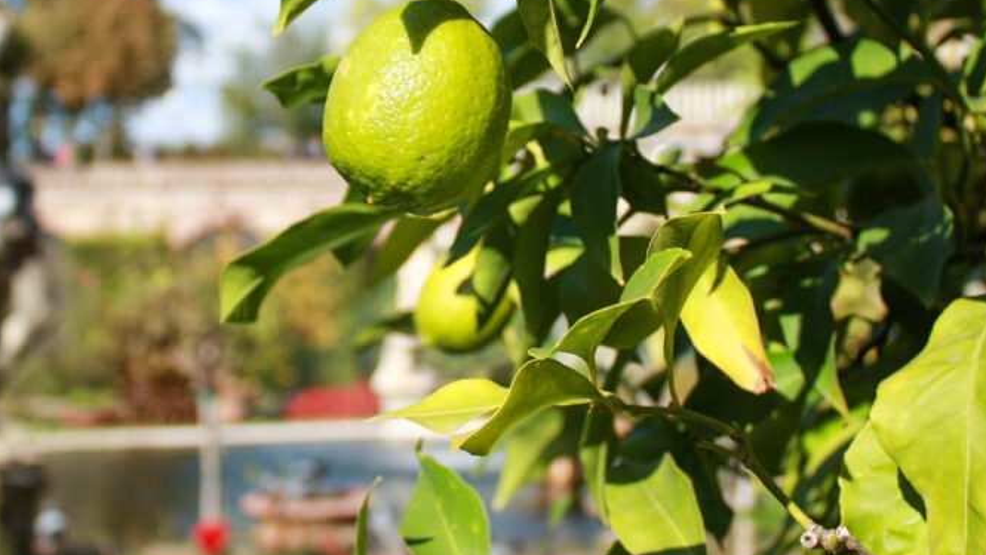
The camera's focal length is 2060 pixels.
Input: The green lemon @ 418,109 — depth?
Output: 28.6 inches
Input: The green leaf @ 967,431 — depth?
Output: 28.4 inches
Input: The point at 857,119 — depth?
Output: 31.3 inches
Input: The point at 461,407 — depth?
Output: 28.8 inches
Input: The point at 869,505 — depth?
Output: 29.0 inches
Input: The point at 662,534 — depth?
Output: 29.9 inches
